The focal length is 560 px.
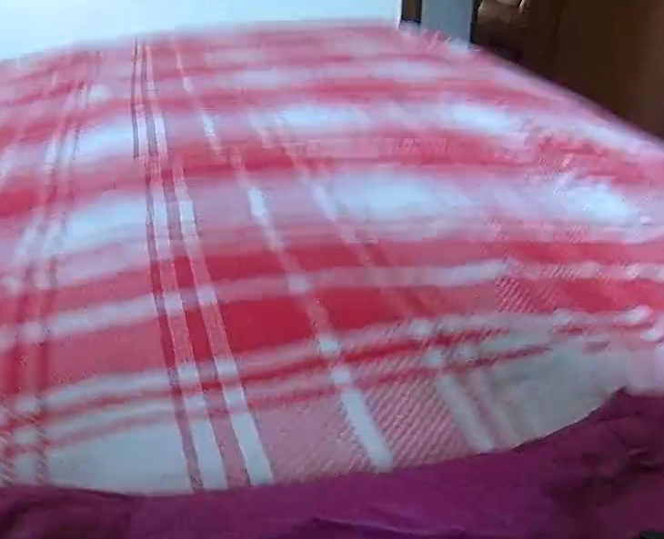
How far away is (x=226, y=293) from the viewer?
219 millimetres

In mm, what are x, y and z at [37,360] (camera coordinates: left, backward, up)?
(105, -179, -29)

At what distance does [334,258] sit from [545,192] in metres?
0.182

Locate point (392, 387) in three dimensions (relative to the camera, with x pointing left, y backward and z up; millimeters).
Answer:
(-20, -183, -39)

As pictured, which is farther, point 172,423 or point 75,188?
point 75,188

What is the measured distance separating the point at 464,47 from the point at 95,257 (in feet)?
2.434

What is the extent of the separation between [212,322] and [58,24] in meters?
1.772

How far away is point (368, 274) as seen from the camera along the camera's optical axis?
0.240 meters

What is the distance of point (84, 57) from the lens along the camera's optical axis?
0.737 meters

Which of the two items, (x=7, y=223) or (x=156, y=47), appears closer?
(x=7, y=223)

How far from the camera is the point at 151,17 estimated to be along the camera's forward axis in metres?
1.666

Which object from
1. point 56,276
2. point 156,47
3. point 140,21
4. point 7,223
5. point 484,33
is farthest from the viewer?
point 484,33

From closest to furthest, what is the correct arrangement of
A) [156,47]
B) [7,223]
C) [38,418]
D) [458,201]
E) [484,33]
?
[38,418] → [7,223] → [458,201] → [156,47] → [484,33]

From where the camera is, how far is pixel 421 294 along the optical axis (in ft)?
0.760

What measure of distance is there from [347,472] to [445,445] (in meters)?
0.033

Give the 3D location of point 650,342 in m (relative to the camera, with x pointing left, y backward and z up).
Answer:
(-0.147, -0.227, -0.023)

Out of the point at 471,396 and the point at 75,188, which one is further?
the point at 75,188

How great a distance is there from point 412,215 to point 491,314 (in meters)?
0.086

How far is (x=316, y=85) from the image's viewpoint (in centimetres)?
53.4

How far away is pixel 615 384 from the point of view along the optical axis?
198mm

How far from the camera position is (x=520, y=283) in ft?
0.820

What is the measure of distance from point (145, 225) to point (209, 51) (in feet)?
1.741

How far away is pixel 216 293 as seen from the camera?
21.9 centimetres
